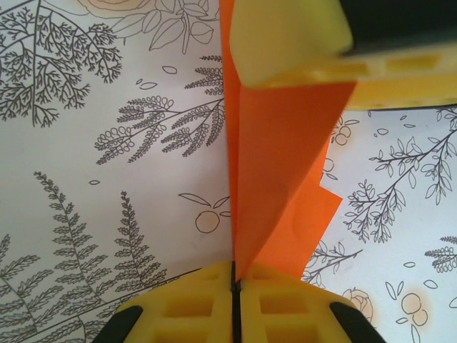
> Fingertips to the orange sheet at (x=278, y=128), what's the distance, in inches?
Looks like 2.0 in.
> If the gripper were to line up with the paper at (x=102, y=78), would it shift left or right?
Left.
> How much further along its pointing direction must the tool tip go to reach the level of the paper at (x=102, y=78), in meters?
0.035 m in the pointing direction.
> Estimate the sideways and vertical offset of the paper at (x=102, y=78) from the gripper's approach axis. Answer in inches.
The in-plane displacement from the gripper axis to the paper at (x=102, y=78) amounts to 1.9 in to the left and 2.3 in up.
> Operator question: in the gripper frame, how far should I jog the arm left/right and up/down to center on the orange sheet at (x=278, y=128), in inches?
You'd move 0.5 in to the right and 1.9 in up.
